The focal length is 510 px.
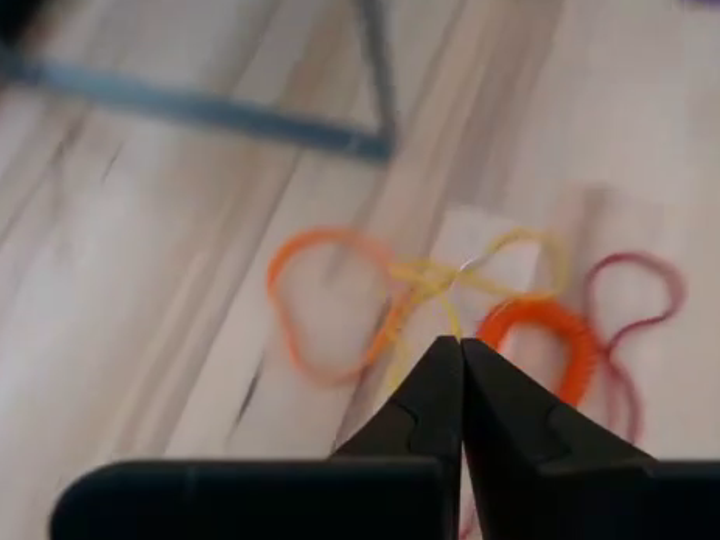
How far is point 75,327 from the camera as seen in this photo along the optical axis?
220 millimetres

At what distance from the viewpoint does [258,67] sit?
257 mm

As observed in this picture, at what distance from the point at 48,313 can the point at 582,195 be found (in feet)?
0.753

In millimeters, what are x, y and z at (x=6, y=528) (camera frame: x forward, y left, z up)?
(194, 127, -94)

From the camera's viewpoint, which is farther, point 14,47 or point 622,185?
point 14,47

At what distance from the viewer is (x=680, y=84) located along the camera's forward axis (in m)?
0.215

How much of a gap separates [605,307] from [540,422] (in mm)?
140

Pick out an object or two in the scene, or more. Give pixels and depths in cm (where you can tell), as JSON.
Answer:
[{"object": "orange coil", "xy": [543, 343], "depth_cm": 18.2}, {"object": "yellow rubber band", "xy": [453, 322]}]

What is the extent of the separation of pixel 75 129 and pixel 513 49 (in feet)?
0.709

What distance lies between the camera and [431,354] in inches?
3.72

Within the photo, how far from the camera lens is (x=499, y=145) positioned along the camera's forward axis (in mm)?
218

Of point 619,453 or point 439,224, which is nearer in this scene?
point 619,453

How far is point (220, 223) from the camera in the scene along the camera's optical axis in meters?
0.227

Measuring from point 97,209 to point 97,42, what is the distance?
4.01 inches

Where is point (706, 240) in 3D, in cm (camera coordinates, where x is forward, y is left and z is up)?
(18.8, -13.9, 1.2)

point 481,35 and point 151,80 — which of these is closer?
point 481,35

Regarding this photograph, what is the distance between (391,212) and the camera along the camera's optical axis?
21.5cm

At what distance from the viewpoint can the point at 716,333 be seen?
174mm
